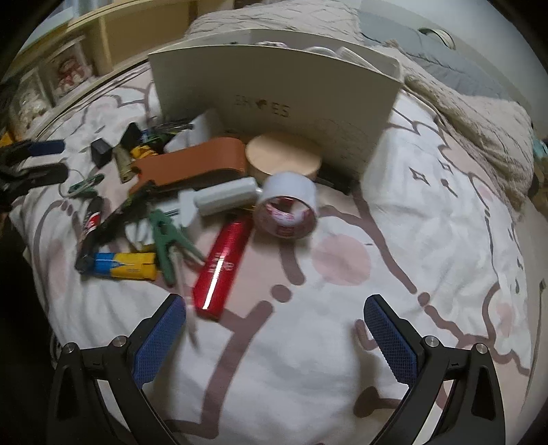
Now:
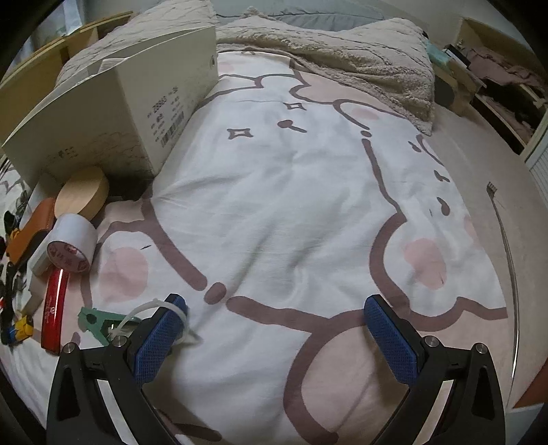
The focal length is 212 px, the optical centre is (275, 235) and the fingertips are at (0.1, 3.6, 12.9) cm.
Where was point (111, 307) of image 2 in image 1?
[328, 287]
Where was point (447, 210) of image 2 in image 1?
[518, 289]
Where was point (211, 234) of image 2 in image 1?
[414, 254]
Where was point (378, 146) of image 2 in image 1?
[493, 226]
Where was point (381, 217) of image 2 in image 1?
[491, 280]
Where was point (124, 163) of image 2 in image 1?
[339, 155]
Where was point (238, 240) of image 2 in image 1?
[433, 266]
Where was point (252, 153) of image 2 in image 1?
[432, 200]
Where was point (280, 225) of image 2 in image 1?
[453, 265]
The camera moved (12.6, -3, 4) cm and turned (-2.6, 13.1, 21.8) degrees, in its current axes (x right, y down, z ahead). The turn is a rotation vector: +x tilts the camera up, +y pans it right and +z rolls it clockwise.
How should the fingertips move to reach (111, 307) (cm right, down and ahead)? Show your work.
Match in image 1: (328, 287)
Lens distortion: too large to triangulate
Depth ≈ 10.6 cm
Right of the camera ≈ -11.2 cm
Down from the camera ≈ 4.9 cm
Offset = (right, down, depth) - fingertips = (-11.2, 4.9, 10.6) - (0.1, 3.6, 12.9) = (-11.3, 1.3, -2.3) cm
If I closed now, would that point be between the fingertips? no
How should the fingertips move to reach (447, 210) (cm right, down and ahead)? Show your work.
Match in image 1: (518, 289)
Lens distortion: too large to triangulate
Depth ≈ 17.1 cm
Right of the camera ≈ 18.4 cm
Down from the camera ≈ -2.8 cm
Offset = (right, down, depth) - fingertips = (18.4, -2.8, 17.1) - (0.1, 3.6, 12.9) = (18.3, -6.4, 4.2) cm
If I closed now, would that point be between the fingertips? no
